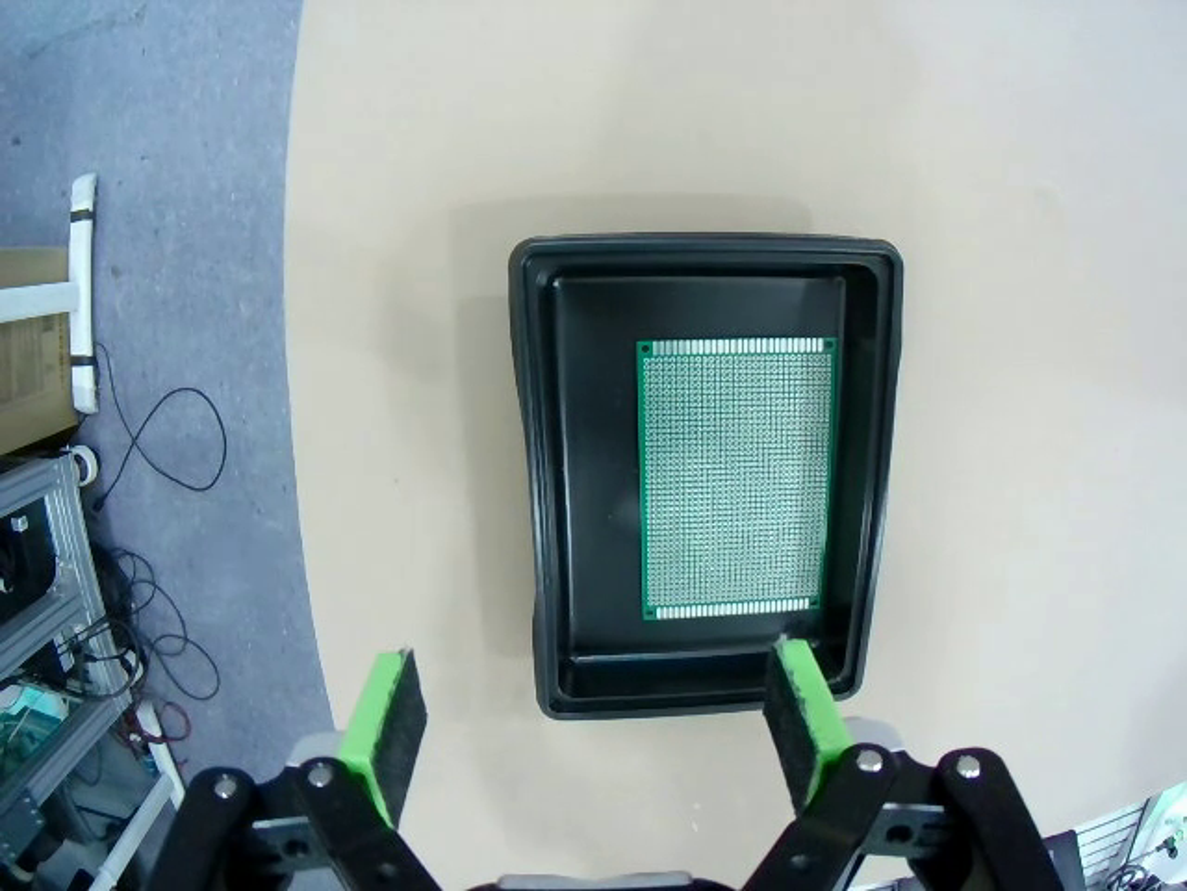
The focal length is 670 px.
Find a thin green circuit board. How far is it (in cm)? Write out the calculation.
Pixel: (735, 413)
Endpoints: (640, 480), (830, 476)
Apparent size = √((830 − 640)² + (480 − 476)²) = 190 px
Actual size ≈ 7.9 cm
Distance = focal length × actual size ÷ apparent size = 670 × 7.9 ÷ 190 = 27.9 cm
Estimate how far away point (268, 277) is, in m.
1.061
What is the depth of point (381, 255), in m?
0.240
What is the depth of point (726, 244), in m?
0.210
